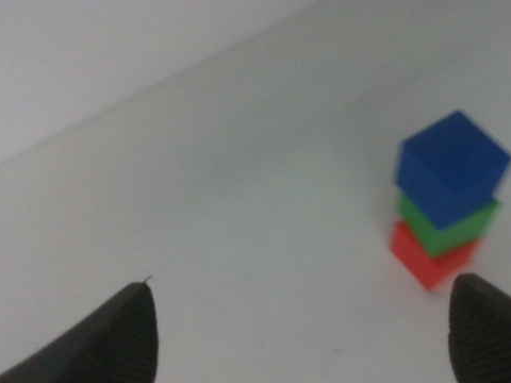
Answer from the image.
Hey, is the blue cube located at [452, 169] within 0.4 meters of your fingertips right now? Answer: Yes.
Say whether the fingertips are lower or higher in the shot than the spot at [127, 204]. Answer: Lower.
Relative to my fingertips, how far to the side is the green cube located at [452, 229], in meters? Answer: 0.117 meters right.
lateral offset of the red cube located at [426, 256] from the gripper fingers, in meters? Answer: 0.109 meters right.
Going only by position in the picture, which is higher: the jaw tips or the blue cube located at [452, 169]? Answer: The blue cube located at [452, 169].
